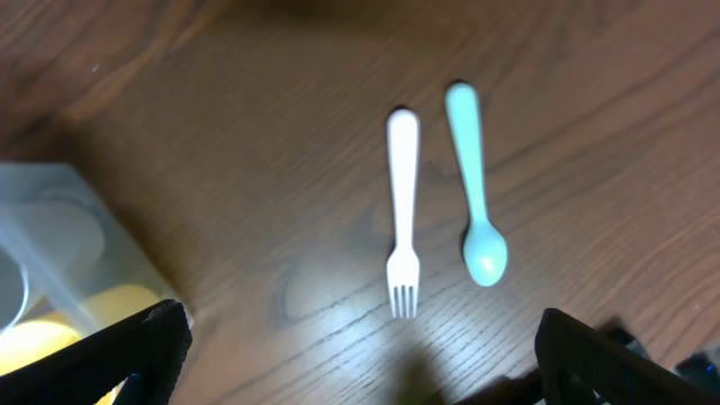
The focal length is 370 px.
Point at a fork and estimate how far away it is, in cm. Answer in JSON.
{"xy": [403, 123], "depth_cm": 26.8}
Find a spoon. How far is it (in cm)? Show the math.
Location: (484, 246)
Opposite edges: (465, 84), (489, 285)
Size in the image = √((489 - 465)² + (285 - 84)²) = 202 px
True size ≈ 15.6 cm
Distance = focal length × true size / size in the image = 370 × 15.6 / 202 = 28.6 cm
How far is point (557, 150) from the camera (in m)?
0.28
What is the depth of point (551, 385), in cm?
8.6
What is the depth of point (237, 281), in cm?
29.7
